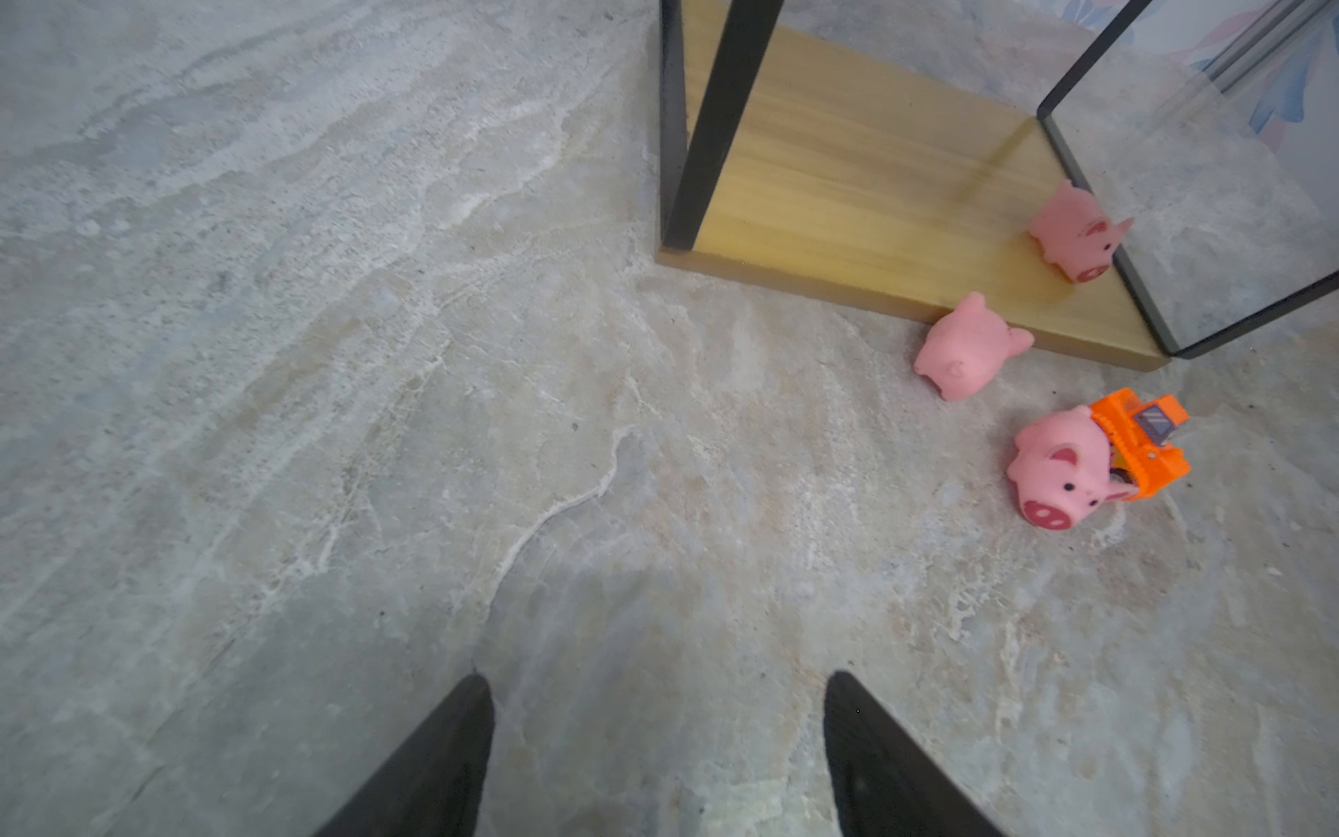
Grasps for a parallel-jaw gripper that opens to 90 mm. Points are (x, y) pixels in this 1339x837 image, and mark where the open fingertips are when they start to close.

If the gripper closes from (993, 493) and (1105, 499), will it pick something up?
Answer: Yes

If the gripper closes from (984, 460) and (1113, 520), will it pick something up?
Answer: Yes

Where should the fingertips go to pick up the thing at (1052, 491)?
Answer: [[1015, 393], [1082, 571]]

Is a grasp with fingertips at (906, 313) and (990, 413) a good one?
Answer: Yes

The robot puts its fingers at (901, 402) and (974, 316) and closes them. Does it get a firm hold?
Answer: Yes

